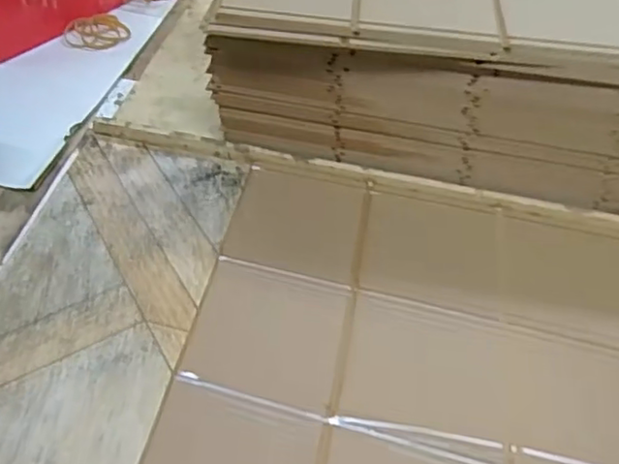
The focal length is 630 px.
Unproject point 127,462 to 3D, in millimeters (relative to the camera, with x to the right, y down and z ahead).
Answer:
(-117, 145, 405)

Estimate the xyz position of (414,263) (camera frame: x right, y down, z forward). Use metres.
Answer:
(0.081, 0.024, 0.534)

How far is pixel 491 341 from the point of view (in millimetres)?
497

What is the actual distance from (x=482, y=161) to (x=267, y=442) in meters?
0.299

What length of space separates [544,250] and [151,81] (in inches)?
16.57

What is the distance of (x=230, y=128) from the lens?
0.582 m

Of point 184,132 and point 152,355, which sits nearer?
point 152,355

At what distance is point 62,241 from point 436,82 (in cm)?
33.7

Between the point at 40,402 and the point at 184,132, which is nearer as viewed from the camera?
the point at 40,402

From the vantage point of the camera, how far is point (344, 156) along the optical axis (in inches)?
23.34

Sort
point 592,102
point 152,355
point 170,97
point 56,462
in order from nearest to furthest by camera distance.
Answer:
1. point 56,462
2. point 152,355
3. point 592,102
4. point 170,97

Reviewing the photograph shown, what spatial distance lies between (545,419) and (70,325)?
0.337 metres

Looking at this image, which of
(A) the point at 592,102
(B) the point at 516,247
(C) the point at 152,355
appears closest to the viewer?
(C) the point at 152,355

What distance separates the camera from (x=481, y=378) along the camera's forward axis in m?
0.478

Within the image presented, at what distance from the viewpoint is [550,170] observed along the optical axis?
55.8 centimetres

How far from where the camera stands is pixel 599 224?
0.567 metres

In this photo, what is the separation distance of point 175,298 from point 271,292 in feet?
0.245

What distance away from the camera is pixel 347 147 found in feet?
1.911

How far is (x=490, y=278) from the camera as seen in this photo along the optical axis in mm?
537

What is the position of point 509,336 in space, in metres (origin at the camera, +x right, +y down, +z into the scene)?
(0.142, 0.074, 0.503)

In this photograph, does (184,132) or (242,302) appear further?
(184,132)

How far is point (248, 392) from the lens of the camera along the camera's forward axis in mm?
445

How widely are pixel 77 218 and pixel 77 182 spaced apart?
0.048m
